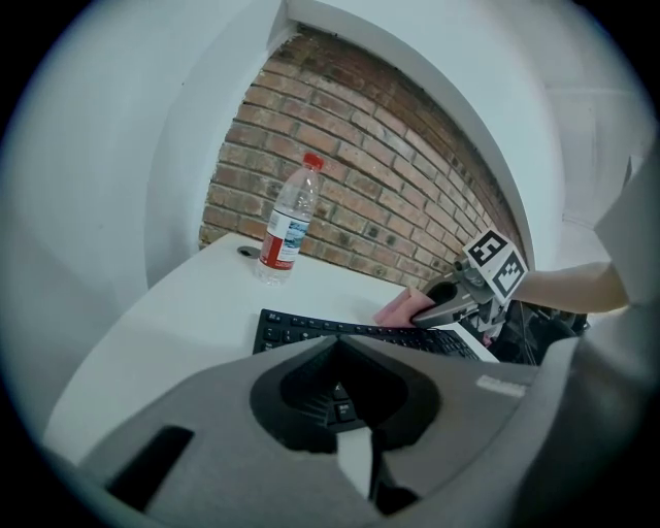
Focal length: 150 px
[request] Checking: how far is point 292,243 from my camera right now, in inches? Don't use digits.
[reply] Ten inches.
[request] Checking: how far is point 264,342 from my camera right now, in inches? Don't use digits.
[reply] Five inches.
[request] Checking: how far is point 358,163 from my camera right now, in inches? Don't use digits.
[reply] Sixteen inches.
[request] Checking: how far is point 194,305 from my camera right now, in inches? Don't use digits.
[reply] Six inches.
